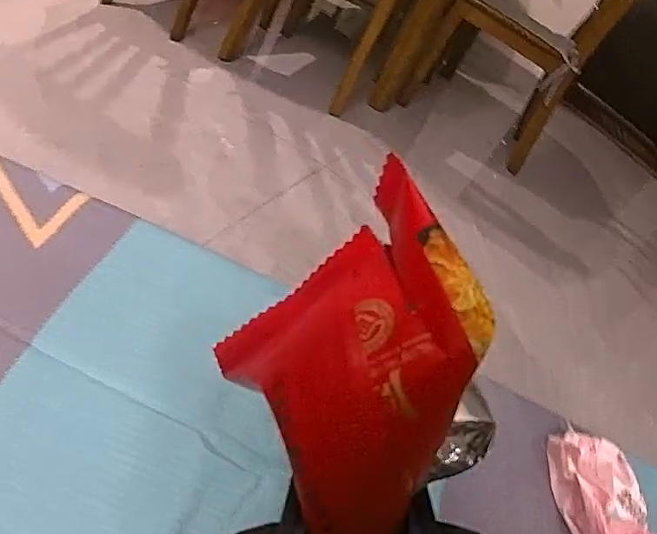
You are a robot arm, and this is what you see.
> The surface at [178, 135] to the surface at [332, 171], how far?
34.3 cm
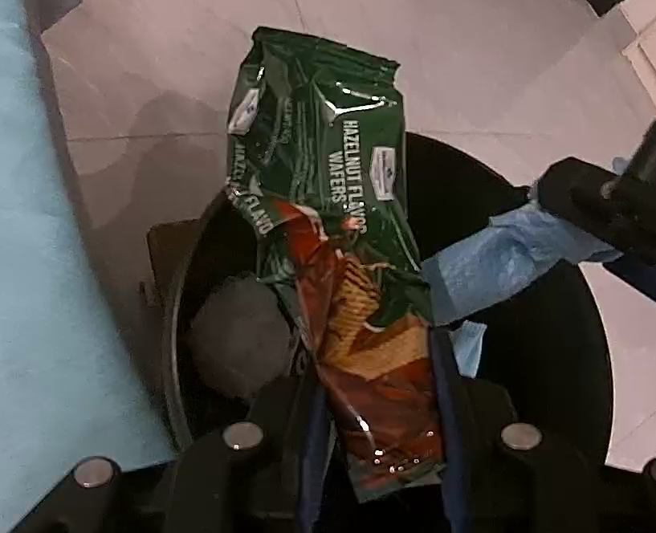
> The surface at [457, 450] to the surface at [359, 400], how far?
3.1 cm
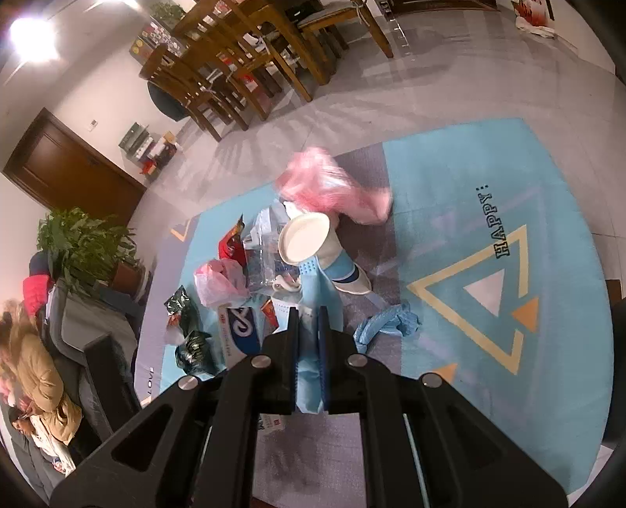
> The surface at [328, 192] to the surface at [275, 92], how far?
187.3 cm
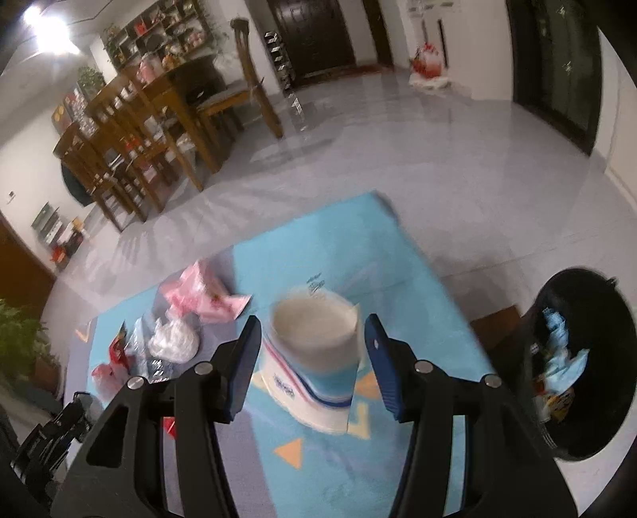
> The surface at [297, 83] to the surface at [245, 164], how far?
244.5 cm
